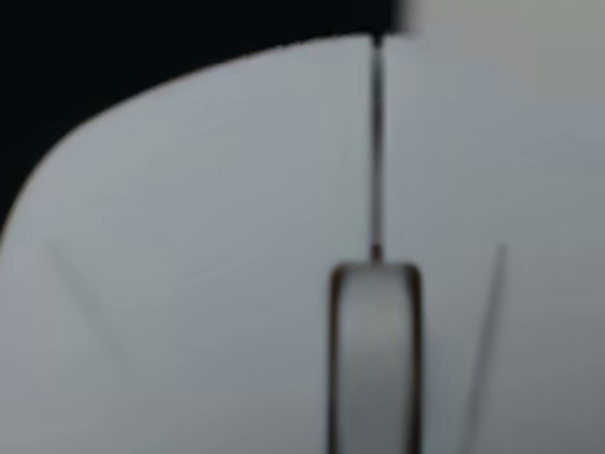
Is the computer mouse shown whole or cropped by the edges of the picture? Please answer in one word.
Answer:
Cropped
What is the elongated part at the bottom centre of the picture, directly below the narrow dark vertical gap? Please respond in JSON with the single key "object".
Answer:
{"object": "scroll wheel"}
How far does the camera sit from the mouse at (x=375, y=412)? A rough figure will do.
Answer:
Somewhere near 10 centimetres.
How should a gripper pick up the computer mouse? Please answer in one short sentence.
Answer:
It should hold the mouse gently by its sides and avoid pressing the buttons.
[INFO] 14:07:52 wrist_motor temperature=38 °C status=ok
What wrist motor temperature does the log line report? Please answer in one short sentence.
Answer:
The reported wrist motor temperature is 38 °C.
